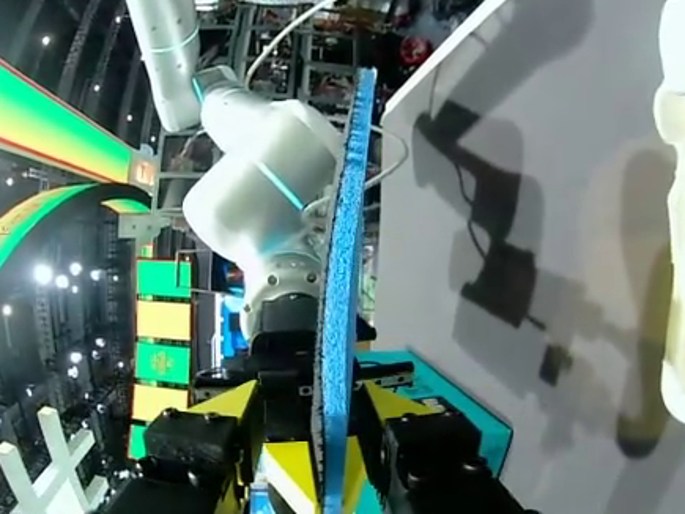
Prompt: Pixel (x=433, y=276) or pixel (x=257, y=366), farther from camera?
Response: pixel (x=433, y=276)

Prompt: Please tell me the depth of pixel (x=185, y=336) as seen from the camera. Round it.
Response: roughly 633 centimeters

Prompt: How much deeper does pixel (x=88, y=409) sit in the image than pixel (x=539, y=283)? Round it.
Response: roughly 421 centimeters

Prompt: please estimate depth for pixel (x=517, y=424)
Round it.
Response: roughly 35 centimeters

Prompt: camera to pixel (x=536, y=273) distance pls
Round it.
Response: roughly 35 centimeters

